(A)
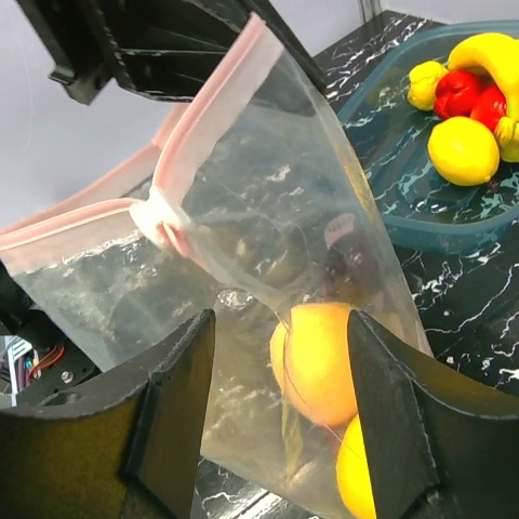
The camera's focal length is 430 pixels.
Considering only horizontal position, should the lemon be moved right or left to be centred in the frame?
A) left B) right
A
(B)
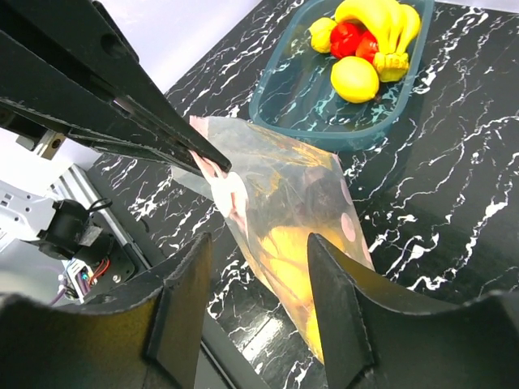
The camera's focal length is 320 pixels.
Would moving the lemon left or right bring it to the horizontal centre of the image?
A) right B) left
B
